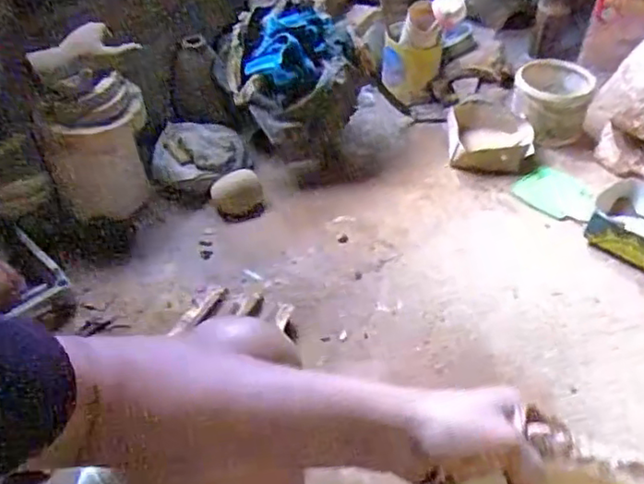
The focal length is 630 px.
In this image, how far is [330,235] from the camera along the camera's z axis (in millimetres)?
1295

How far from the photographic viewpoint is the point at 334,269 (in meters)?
1.230

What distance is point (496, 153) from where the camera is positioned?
1.398 meters

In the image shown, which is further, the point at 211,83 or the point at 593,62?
the point at 593,62

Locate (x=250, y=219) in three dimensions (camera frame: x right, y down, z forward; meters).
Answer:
(-0.152, -0.048, 1.331)

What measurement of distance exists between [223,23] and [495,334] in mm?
907

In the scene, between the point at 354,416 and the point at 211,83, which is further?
the point at 211,83

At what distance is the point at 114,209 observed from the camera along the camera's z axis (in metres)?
1.258

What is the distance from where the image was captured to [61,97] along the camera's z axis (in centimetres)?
114.0

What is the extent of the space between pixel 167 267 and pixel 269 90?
428 millimetres

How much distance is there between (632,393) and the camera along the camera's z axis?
103.7 cm

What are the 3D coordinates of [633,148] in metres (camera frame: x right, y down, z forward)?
(0.693, -0.208, 1.391)

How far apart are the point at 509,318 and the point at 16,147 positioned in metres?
0.942

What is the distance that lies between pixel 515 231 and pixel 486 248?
0.087 meters

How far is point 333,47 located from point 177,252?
0.558 meters

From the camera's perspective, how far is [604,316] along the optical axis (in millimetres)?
1147

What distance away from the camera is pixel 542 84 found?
154.5cm

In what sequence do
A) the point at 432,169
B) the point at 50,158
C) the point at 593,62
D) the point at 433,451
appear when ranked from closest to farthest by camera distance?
1. the point at 433,451
2. the point at 50,158
3. the point at 432,169
4. the point at 593,62

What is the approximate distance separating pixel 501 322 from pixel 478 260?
15.2 centimetres

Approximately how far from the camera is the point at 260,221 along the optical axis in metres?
1.313

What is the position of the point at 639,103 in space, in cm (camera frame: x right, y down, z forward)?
(67.9, -29.4, 133.5)

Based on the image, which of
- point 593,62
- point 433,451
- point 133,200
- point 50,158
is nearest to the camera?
point 433,451

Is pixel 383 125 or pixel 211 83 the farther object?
pixel 383 125
